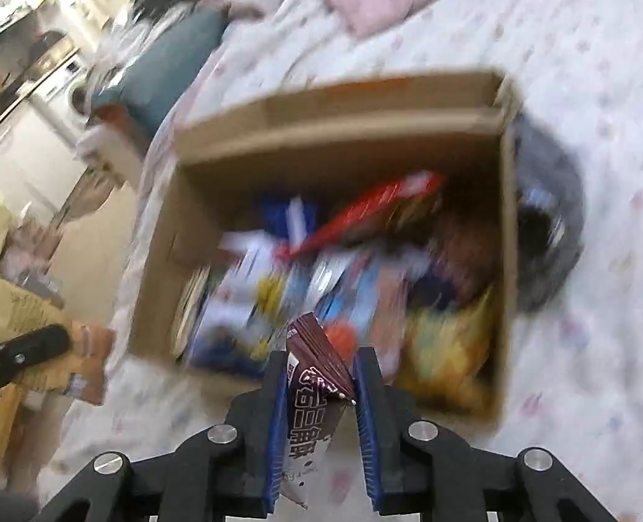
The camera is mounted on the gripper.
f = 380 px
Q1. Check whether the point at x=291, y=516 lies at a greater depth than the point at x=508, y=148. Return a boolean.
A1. True

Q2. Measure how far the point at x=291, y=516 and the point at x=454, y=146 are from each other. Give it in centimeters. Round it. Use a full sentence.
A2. The Euclidean distance from the point at x=291, y=516 to the point at x=454, y=146 measures 29cm.

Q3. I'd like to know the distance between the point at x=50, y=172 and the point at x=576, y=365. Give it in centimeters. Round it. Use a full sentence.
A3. distance from the point at x=50, y=172 to the point at x=576, y=365 is roughly 287cm

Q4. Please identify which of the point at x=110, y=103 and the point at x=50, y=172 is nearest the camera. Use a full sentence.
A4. In this photo, of the point at x=110, y=103 and the point at x=50, y=172, the one closer to the camera is the point at x=110, y=103.

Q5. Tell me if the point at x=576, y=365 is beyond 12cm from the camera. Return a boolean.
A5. True

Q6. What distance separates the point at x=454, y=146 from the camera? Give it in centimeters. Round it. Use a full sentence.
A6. In camera coordinates, the point at x=454, y=146 has a depth of 23cm.

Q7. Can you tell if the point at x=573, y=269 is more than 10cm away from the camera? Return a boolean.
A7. True

